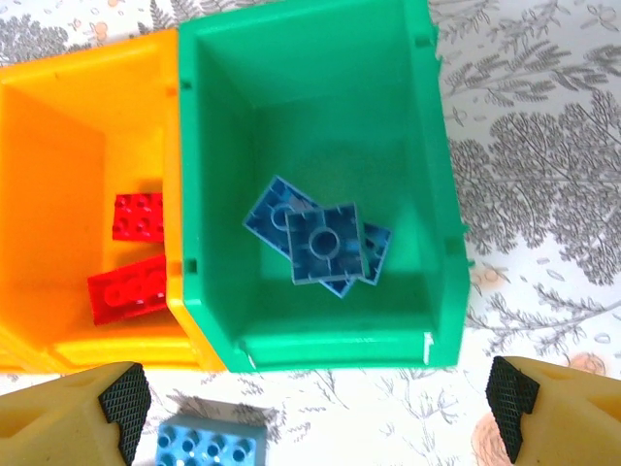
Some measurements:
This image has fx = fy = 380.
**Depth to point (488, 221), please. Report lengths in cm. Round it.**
22 cm

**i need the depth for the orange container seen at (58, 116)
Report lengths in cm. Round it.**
24 cm

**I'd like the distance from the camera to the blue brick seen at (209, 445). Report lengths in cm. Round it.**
21 cm

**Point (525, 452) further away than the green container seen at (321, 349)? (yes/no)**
no

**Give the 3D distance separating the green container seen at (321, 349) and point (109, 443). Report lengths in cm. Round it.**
12 cm

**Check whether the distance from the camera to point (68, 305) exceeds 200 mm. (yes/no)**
yes

